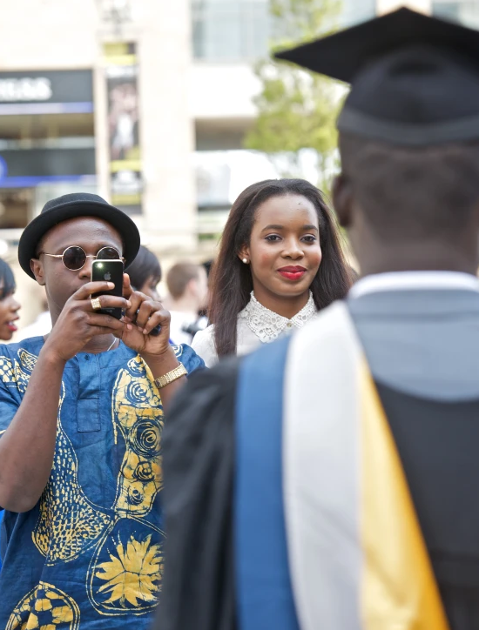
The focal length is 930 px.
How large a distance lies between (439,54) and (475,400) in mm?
619

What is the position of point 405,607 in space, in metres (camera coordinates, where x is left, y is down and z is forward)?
(-0.26, 0.46, 1.47)

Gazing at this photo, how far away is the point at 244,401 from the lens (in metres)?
1.59

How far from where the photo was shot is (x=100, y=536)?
2708mm

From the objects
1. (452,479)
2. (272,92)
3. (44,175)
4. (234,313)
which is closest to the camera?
(452,479)

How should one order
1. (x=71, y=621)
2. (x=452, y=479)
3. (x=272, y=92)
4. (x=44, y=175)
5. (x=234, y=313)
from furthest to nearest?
(x=44, y=175) → (x=272, y=92) → (x=234, y=313) → (x=71, y=621) → (x=452, y=479)

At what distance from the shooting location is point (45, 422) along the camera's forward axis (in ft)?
8.49

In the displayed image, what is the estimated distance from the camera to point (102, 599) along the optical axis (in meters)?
2.69

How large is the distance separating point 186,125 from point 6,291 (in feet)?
76.8

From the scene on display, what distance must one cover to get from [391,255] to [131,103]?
26.7m

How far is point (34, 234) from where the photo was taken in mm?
3033

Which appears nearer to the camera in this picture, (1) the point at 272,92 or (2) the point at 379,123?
(2) the point at 379,123

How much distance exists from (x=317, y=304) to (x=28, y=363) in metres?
1.38

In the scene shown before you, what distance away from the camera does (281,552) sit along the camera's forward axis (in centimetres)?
155

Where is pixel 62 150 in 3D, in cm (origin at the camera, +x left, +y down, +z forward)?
(552, -511, 2909)

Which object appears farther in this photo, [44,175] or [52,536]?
[44,175]

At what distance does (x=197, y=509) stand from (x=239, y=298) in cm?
238

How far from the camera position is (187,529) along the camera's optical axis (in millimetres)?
1592

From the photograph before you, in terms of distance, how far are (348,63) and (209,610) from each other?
1.02 meters

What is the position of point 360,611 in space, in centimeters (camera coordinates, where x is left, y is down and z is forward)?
(-19, 47, 149)

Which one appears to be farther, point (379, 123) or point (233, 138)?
point (233, 138)

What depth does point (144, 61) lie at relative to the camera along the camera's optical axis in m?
27.9

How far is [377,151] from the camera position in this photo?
5.25 feet
